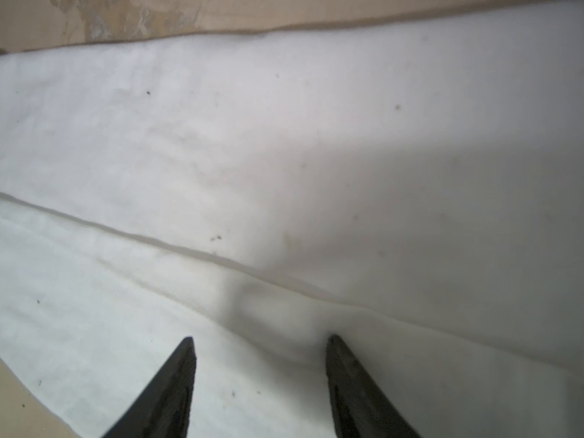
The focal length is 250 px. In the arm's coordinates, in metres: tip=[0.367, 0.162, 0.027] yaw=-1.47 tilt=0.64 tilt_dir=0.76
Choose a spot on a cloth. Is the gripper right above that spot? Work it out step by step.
Cloth: pixel (258, 193)
Where the gripper would land: (270, 342)
Offset right in the picture ≈ -0.004 m
Offset up in the picture ≈ 0.060 m
Picture right, in the arm's axes = (cos(yaw), sin(yaw)) = (cos(-1.47), sin(-1.47)) = (0.101, -0.995)
Picture up, in the arm's axes = (-sin(yaw), cos(yaw)) = (0.995, 0.101)
Move = offset right × picture right + offset up × picture up = -0.004 × (0.101, -0.995) + 0.060 × (0.995, 0.101) = (0.059, 0.010) m
Target = tip + move = (0.367, 0.162) + (0.059, 0.010) = (0.426, 0.172) m
Distance to move = √(0.059² + 0.010²) = 0.060 m
Lined up (within 0.02 m)? 0.060 ≥ 0.02, so no
